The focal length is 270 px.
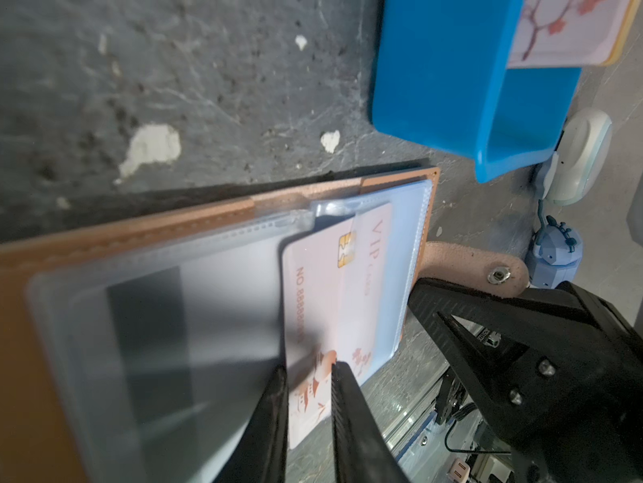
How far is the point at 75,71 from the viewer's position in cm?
4.2

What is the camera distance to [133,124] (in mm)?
50

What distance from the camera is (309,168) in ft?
0.272

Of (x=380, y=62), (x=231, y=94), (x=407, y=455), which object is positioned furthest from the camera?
(x=407, y=455)

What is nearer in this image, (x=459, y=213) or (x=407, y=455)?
(x=459, y=213)

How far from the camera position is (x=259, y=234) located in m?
0.075

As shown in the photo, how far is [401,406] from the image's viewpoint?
0.230 meters

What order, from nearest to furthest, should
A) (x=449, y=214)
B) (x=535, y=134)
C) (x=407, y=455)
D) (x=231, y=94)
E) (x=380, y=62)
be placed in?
(x=231, y=94) → (x=380, y=62) → (x=535, y=134) → (x=449, y=214) → (x=407, y=455)

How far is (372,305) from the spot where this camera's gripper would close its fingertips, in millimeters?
45

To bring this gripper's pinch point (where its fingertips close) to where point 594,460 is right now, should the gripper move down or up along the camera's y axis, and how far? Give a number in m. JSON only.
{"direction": "down", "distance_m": 0.036}

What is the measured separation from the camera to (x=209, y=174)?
0.207 ft

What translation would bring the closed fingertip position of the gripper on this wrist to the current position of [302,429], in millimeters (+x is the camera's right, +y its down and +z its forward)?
(-4, 25, 17)

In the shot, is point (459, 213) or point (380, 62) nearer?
point (380, 62)

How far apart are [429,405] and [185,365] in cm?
29.8

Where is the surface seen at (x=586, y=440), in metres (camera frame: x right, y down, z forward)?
(0.111, 0.078, 0.121)

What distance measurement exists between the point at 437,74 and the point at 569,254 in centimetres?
44.7

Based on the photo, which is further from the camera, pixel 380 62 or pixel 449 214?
pixel 449 214

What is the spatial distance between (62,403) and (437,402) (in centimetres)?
33.6

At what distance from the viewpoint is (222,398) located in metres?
0.084

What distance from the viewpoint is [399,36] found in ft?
0.250

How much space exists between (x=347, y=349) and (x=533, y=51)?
0.115 metres

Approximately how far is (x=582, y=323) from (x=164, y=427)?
6.48 inches

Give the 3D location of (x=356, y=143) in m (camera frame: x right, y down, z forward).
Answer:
(0.012, -0.032, 0.094)

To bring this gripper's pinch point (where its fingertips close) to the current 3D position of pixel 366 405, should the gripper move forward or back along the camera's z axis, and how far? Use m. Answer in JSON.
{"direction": "back", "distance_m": 0.018}

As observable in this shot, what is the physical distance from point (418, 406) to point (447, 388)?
0.053 metres

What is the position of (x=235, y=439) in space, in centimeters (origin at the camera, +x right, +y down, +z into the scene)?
(-3.0, 6.4, 9.5)

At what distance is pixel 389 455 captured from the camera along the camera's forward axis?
64mm
